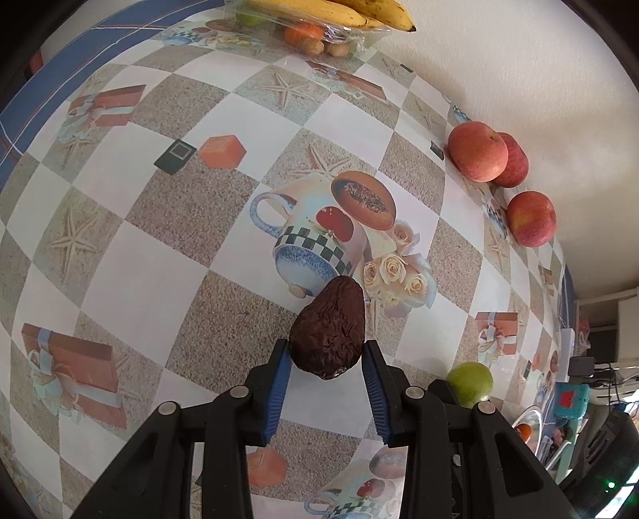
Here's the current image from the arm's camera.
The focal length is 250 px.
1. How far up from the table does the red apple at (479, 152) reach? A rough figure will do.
2 inches
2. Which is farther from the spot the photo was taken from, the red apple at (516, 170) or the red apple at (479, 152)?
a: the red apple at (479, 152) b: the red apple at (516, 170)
b
